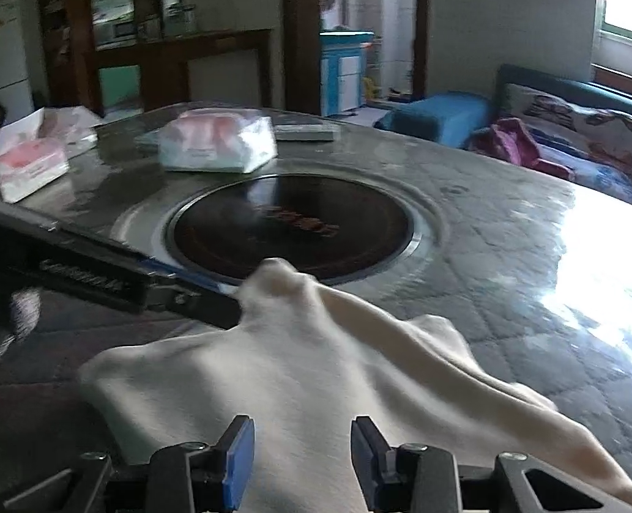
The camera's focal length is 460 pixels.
Prompt: From the camera's point of view, is point (392, 65) or the garment located at (318, 382) farther away?
Response: Point (392, 65)

Prompt: Could you check if the remote located at (305, 131) is closer to the camera than 0.5m?
Response: No

Prompt: the camera and point (356, 91) more than 5m apart?
Response: No

Prompt: Please compute the straight-line distance between the garment located at (318, 382) and point (401, 252). Give it in m.
Response: About 0.2m

Prompt: depth of point (581, 110)
Give it in m.
Response: About 1.5m

Prompt: Distance, the remote located at (305, 131) to point (343, 27), in m?
Response: About 3.7m

Prompt: In this picture, how far from the camera is point (343, 27), in m?
Response: About 3.8m

Prompt: Estimate the true distance between point (392, 65) and point (349, 16). Give it in m.
Response: About 0.7m

